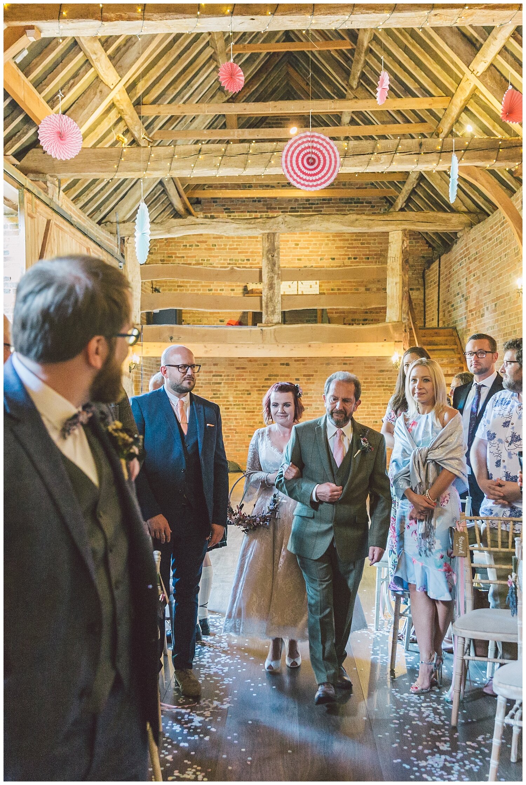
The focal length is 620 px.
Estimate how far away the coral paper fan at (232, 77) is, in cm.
458.2
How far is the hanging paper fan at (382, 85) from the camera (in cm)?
483.2
